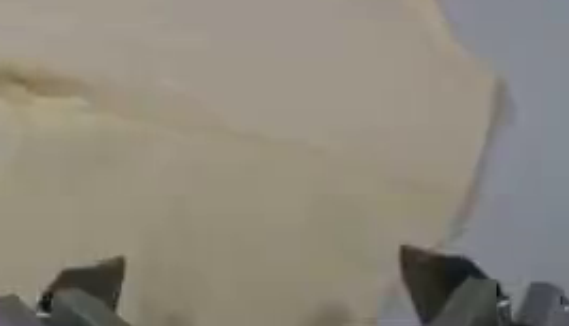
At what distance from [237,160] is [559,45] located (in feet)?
0.774

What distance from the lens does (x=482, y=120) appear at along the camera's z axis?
0.358 metres

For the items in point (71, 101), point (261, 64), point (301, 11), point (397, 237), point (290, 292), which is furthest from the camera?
point (301, 11)

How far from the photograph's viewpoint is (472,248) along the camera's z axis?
0.285 m

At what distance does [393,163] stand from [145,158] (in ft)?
0.362

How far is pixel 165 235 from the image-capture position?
0.885ft

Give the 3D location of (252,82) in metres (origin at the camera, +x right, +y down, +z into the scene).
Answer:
(-0.017, -0.042, 0.362)

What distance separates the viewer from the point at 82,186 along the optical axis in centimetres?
28.5

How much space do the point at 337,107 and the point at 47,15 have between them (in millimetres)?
174

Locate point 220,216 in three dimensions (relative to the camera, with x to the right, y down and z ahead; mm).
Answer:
(-26, 21, 282)

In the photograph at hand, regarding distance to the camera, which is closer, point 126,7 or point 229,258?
point 229,258

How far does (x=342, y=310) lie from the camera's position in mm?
253

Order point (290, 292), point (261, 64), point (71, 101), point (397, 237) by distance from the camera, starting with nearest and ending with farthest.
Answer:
point (290, 292) < point (397, 237) < point (71, 101) < point (261, 64)

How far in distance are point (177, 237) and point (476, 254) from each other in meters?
0.116

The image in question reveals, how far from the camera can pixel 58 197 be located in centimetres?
27.9

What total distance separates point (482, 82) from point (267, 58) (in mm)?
118

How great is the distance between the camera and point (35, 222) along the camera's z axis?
0.873 ft

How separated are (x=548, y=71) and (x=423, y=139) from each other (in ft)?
0.380

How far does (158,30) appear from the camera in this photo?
1.286ft

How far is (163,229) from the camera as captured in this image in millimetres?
273

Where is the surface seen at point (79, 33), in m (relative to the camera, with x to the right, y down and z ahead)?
(-0.113, -0.071, 0.379)

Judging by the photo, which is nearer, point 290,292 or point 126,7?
point 290,292

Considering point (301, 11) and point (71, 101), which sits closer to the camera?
point (71, 101)
